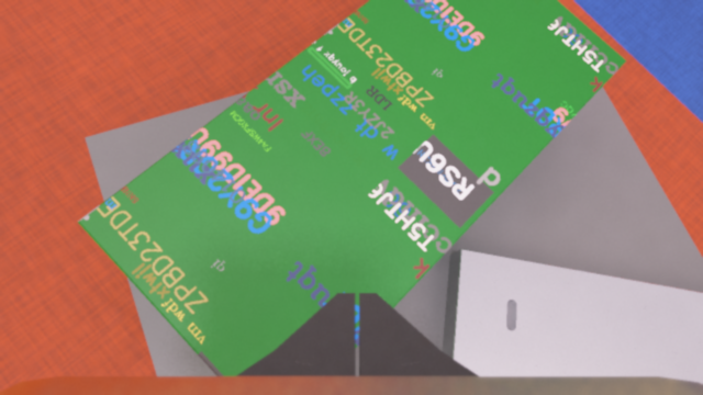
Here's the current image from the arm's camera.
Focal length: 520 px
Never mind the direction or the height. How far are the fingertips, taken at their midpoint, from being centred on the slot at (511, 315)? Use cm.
10.6

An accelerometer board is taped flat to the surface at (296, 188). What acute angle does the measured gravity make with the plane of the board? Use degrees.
90

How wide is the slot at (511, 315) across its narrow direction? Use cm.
0.6

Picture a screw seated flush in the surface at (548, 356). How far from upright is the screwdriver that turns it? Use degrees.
0

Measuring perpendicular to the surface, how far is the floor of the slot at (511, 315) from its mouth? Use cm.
0.6

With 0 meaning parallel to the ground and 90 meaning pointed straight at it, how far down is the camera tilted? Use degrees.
70

